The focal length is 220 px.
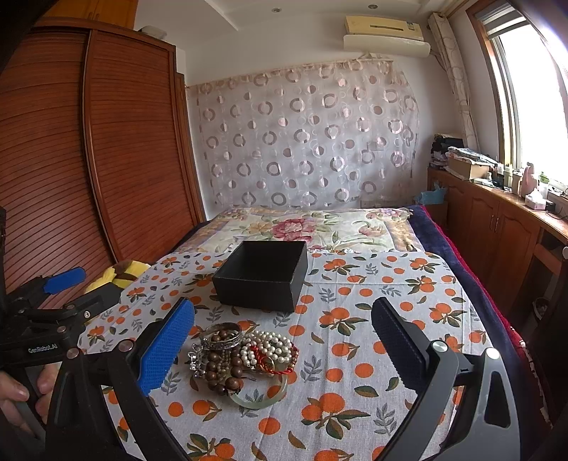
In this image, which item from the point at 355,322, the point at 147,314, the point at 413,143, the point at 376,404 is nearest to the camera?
the point at 376,404

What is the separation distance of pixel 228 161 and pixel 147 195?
52.78 inches

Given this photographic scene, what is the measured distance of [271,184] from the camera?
2231mm

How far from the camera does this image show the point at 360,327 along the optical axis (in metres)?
0.27

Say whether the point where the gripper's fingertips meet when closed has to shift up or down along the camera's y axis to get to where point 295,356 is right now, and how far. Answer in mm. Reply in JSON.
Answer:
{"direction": "down", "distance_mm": 102}

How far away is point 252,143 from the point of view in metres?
2.07

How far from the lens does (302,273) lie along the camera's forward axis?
1.197 ft

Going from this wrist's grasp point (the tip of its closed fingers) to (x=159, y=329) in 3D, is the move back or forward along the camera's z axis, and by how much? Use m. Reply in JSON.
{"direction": "back", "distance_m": 0.053}

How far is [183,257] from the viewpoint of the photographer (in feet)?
1.72

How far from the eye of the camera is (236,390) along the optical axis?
188mm

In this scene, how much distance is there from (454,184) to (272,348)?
188.3cm

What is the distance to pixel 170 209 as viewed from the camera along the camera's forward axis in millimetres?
1218

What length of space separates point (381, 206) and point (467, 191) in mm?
961

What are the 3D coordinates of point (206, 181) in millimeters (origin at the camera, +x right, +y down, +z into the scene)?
(-878, -665, 2331)

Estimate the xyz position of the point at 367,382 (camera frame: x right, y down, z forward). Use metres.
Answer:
(0.092, 0.156, 0.189)

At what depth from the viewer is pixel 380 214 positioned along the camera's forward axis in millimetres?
1311

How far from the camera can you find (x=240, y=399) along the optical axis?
7.25 inches

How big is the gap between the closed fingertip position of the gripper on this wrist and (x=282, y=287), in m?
0.17

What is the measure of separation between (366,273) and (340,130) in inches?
74.55

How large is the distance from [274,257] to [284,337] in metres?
0.18

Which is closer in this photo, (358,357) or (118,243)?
(358,357)

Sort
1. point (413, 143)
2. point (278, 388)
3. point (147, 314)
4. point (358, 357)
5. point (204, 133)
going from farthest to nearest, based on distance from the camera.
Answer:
point (204, 133) → point (413, 143) → point (147, 314) → point (358, 357) → point (278, 388)

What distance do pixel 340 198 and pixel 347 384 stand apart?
2109 mm

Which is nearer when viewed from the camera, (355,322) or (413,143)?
(355,322)

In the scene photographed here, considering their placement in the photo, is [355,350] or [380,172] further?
[380,172]

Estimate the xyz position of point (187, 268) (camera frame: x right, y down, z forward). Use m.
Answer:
(-0.222, 0.068, 0.472)

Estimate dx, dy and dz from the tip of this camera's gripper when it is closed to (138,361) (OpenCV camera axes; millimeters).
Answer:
(-54, 8, -72)
